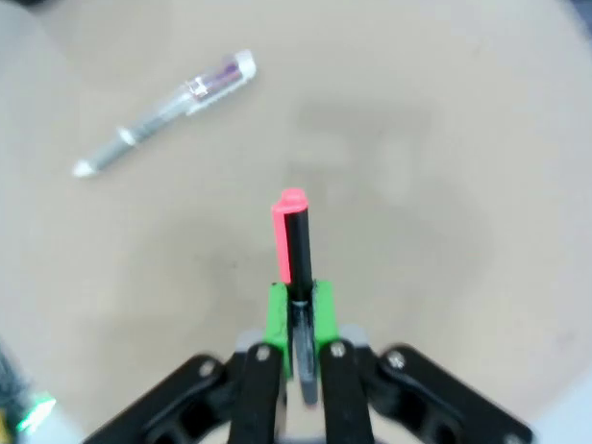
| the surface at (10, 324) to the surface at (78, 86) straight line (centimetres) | 25 |
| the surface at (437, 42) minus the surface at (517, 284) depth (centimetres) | -4 |
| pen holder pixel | can't see any pen holder |
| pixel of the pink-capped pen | (294, 234) |
